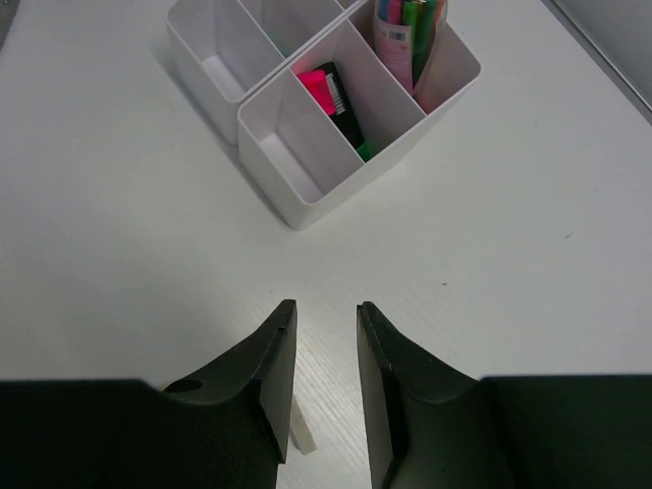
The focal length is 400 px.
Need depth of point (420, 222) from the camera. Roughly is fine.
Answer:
15 inches
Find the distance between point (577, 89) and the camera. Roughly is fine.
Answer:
19 inches
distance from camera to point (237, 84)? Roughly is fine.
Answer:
15 inches
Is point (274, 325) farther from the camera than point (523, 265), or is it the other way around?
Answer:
Point (523, 265)
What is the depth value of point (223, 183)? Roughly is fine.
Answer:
14 inches
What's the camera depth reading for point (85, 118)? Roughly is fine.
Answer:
13 inches
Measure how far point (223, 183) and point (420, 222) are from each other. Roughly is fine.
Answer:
7 inches
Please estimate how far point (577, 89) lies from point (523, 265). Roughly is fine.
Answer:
10 inches
